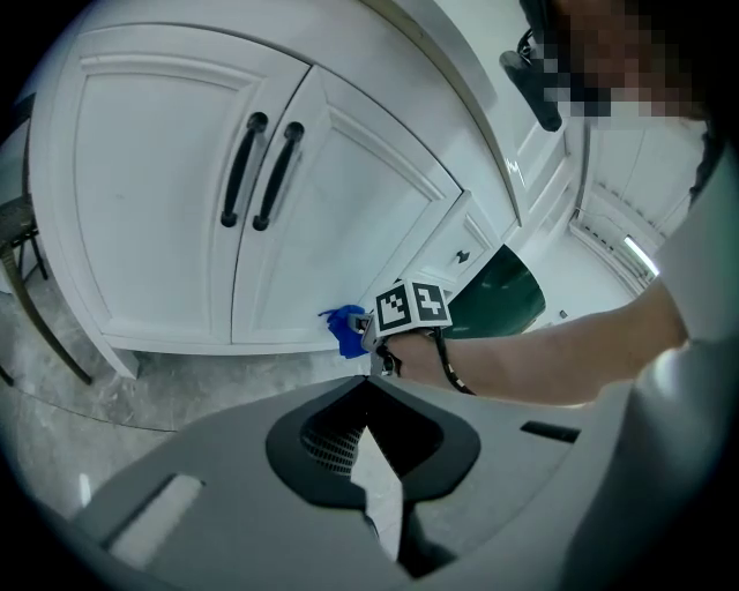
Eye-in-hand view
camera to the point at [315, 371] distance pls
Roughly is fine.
Around 59 centimetres.
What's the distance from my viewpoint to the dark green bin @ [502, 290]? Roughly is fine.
Estimated at 74 centimetres.
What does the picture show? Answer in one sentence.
It shows a person's arm with a marker cube near the hand reaching down in front of white cabinets, seen from above a grey and black gripper.
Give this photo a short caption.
Arm reaching beside white cabinets
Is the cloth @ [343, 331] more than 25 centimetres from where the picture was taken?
Yes.
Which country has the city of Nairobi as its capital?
Kenya
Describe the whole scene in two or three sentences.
A fisheye view shows white cabinets with black handles standing on a grey, marble-look floor, with part of a chair at the left. A person's arm reaches in from the right, with a cube of black-and-white markers near the hand and something blue just beyond it. A dark green object stands behind the arm, and a grey and black gripper fills the bottom of the view.
